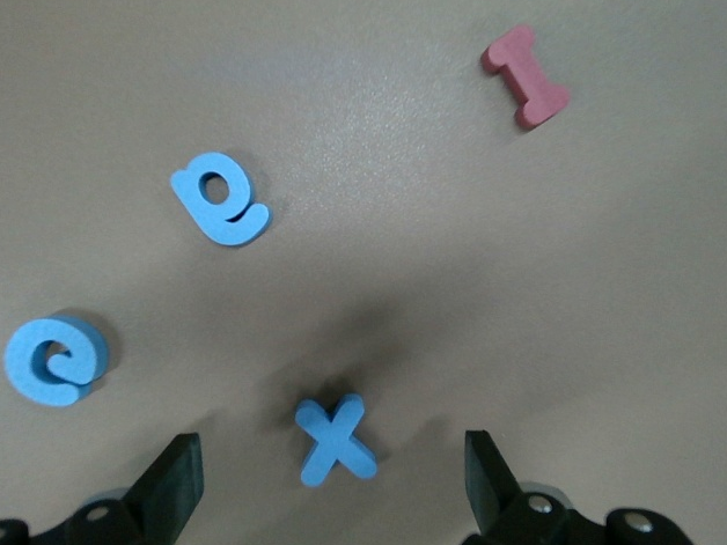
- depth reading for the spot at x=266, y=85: 15.6 cm
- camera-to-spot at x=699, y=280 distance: 17.2 cm
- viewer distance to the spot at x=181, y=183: 15.2 cm
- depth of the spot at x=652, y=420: 17.7 cm
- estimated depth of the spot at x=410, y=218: 16.4 cm
